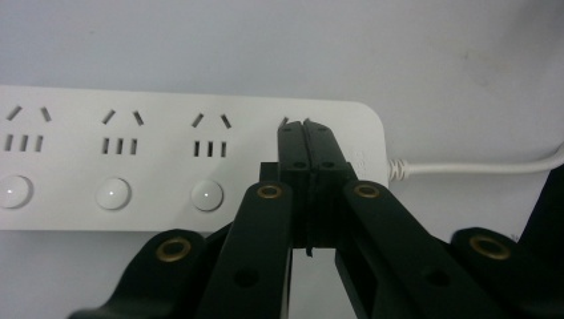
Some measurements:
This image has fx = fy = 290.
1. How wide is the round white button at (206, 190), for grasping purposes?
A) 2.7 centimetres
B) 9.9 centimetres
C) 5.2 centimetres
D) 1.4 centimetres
D
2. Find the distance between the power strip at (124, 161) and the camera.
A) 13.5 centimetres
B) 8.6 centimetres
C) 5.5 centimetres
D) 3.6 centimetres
A
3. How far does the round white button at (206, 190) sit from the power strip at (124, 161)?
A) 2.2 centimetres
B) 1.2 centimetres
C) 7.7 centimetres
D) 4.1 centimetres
D
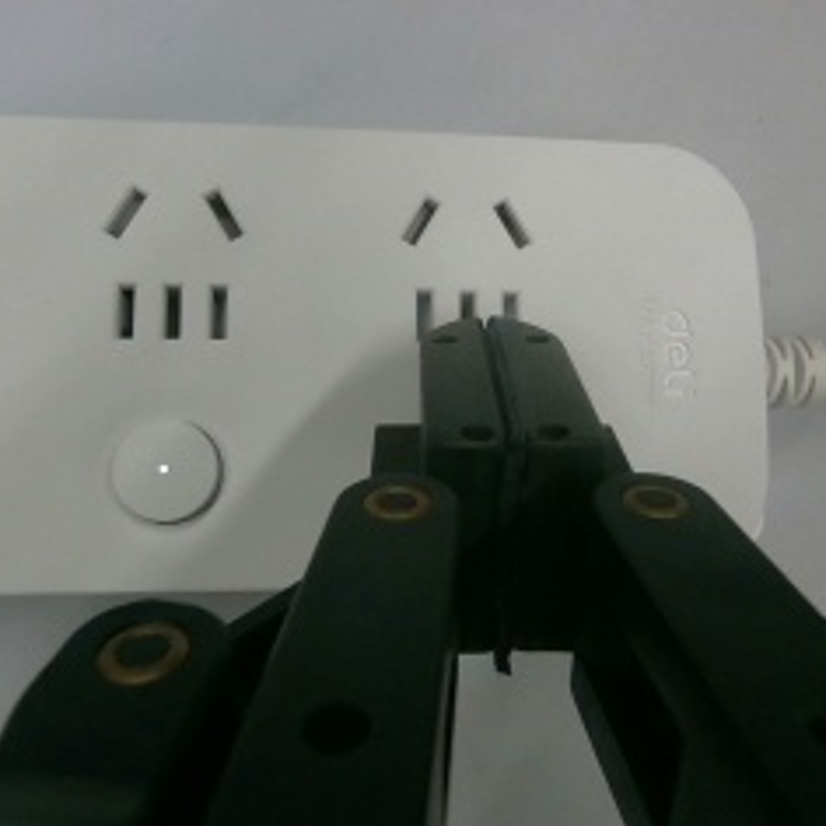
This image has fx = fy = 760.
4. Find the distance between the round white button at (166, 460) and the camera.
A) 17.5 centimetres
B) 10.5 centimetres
B
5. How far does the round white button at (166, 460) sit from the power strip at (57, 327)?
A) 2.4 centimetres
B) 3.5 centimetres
A
